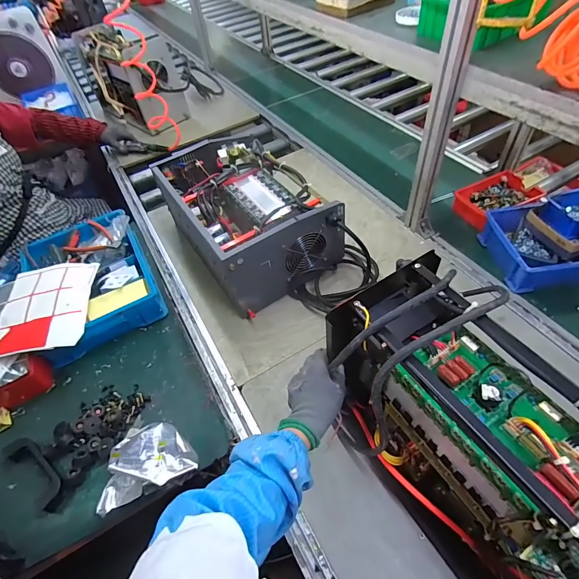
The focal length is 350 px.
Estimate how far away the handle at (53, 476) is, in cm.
63.0
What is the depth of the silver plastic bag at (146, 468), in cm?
60.0
